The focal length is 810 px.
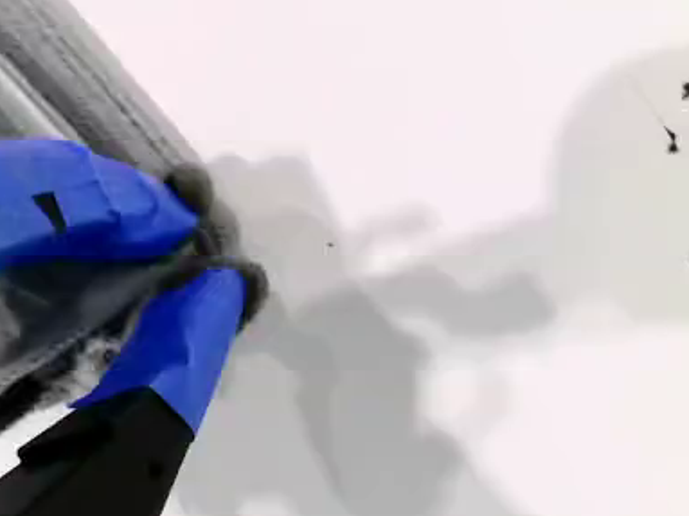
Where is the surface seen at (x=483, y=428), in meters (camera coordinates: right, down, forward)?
(0.028, 0.034, 0.170)

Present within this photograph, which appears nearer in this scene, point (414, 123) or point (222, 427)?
point (414, 123)

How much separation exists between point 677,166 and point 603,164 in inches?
0.44

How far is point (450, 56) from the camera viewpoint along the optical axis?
14.0cm

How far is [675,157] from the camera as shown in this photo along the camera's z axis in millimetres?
136

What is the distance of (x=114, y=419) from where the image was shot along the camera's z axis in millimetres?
96

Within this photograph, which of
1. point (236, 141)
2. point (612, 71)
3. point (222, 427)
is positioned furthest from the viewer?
point (222, 427)

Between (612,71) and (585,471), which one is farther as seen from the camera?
(585,471)

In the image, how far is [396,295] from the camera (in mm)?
163

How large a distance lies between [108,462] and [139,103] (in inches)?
3.47

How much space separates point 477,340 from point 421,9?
2.54 inches

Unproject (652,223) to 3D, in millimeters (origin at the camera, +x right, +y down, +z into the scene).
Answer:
(52, -6, 142)

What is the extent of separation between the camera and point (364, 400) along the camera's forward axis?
0.176 metres

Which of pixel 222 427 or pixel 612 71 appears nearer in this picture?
pixel 612 71

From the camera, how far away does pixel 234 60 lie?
15.2 centimetres

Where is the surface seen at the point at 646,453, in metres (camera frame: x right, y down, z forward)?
(0.057, 0.037, 0.162)

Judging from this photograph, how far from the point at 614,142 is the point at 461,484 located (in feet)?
0.262

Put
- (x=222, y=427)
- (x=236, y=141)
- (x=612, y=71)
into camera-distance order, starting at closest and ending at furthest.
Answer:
(x=612, y=71), (x=236, y=141), (x=222, y=427)

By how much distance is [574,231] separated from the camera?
146mm

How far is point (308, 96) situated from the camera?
0.494ft

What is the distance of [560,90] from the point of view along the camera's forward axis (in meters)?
0.137

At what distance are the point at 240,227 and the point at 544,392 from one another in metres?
0.068
